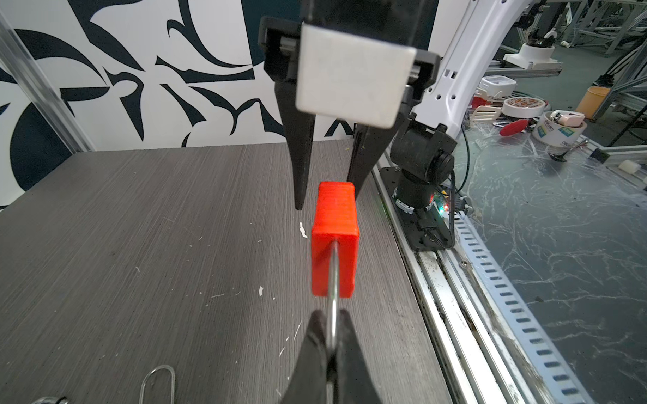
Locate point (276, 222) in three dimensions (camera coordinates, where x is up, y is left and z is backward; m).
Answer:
(-0.033, 0.083, -0.421)

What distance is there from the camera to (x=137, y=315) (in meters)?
0.314

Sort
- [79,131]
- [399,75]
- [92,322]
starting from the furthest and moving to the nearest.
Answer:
1. [79,131]
2. [92,322]
3. [399,75]

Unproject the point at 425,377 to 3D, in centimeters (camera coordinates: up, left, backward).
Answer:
(-17.8, -11.1, -26.5)

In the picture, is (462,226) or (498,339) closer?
(498,339)

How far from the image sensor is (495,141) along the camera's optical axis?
1.934ft

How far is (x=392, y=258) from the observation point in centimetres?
36.8

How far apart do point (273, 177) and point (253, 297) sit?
0.815 ft

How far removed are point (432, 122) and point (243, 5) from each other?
45.3 centimetres

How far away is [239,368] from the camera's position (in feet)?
0.893

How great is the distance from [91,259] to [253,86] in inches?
17.64

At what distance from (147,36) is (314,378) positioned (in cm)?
68.6

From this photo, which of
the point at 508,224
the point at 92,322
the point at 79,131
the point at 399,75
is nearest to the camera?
the point at 399,75

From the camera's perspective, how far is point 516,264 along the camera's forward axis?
1.151 feet

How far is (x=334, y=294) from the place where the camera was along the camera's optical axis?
3.46 inches

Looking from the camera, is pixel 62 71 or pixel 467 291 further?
pixel 62 71

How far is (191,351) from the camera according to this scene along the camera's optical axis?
0.933 feet

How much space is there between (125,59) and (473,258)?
2.575 feet

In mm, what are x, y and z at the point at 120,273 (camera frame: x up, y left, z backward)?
(-96, 296, -356)

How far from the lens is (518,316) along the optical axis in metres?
0.301

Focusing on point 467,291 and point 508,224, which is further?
point 508,224

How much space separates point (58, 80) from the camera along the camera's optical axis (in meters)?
0.537

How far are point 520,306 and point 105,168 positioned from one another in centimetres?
81.0
